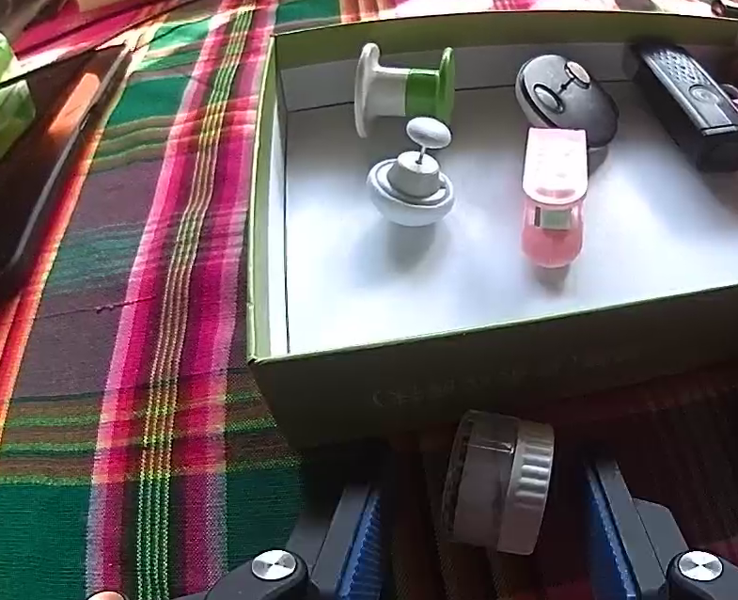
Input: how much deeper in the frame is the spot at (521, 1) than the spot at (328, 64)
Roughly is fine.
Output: Something like 8 cm.
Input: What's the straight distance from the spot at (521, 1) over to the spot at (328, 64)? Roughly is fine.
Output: That's roughly 14 cm.
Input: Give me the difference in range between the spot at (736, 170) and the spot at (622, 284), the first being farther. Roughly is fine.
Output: Close to 3 cm.
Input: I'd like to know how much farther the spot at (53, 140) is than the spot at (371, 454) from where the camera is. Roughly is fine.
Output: It's 11 cm deeper.
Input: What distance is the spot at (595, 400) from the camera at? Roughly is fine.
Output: I'd estimate 13 cm.
